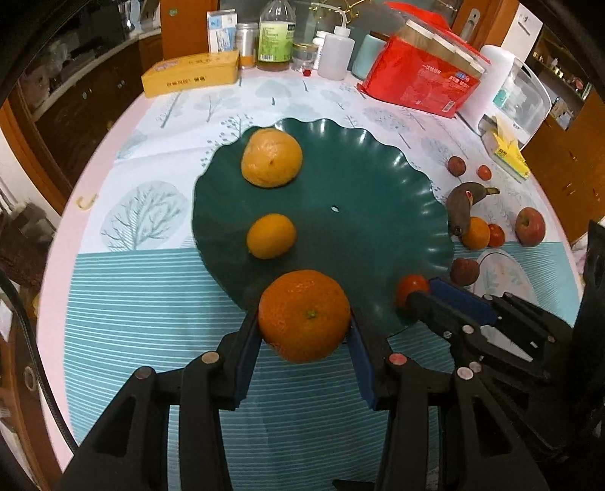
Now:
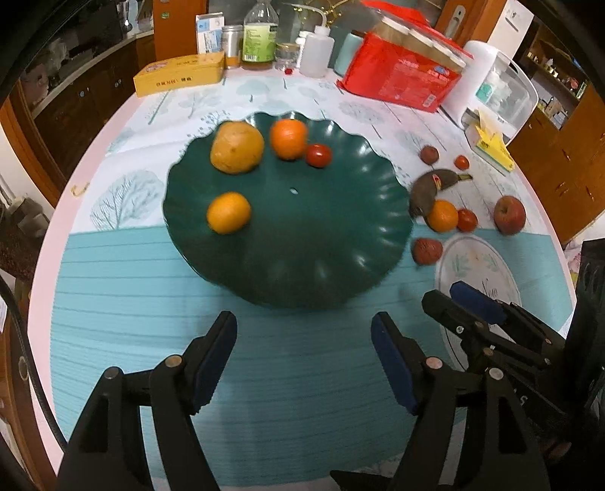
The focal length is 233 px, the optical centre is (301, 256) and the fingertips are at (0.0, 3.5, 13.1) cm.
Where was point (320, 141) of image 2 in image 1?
[355, 151]
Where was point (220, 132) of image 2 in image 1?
[252, 140]
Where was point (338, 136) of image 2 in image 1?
[373, 147]
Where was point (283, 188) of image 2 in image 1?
[323, 205]
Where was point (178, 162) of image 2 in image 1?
[203, 174]
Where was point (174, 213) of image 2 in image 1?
[205, 234]
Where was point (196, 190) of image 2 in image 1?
[226, 207]
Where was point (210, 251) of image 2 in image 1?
[250, 279]
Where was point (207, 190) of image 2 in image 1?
[239, 206]
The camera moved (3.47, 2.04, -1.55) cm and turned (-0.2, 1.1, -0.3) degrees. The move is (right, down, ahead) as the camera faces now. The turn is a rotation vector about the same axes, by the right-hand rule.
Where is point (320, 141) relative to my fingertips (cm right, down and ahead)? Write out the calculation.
In image 1: (355, 151)
Lens distortion: too large to triangulate
Depth by eye ≈ 26.4 cm
Right of the camera ≈ 2.4 cm
Down from the camera ≈ -14.3 cm
From the fingertips = (right, down, depth) − fingertips = (2.4, -14.3, 26.4) − (0.0, 3.5, 13.1) = (2.4, -17.8, 13.3) cm
Would the fingertips close on that exact spot? no
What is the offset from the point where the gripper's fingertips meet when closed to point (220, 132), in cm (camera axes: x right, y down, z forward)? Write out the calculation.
In image 1: (252, 140)
Lens distortion: too large to triangulate
Depth by eye ≈ 18.7 cm
Right of the camera ≈ -7.6 cm
Down from the camera ≈ -11.6 cm
From the fingertips = (right, down, depth) − fingertips = (-7.6, -11.6, 18.7) − (0.0, 3.5, 13.1) = (-7.6, -15.1, 5.6) cm
Would the fingertips close on that exact spot? no
